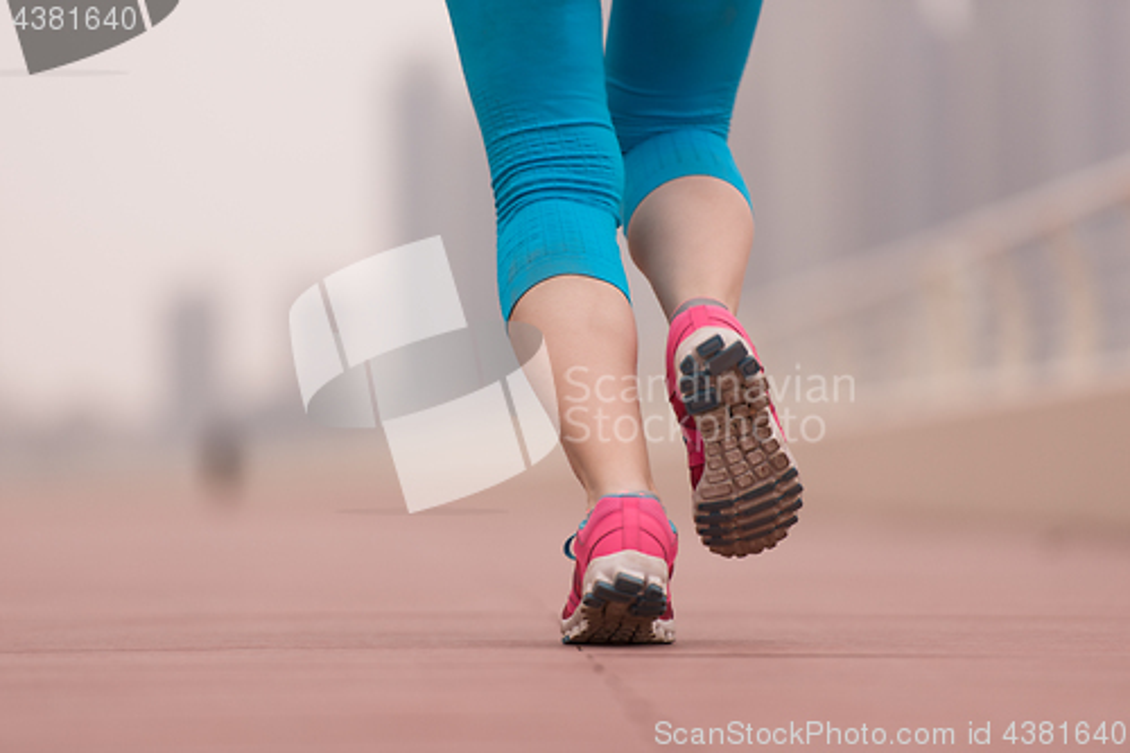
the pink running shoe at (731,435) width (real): 0.08 m.
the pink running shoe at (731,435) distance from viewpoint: 1.58 m.
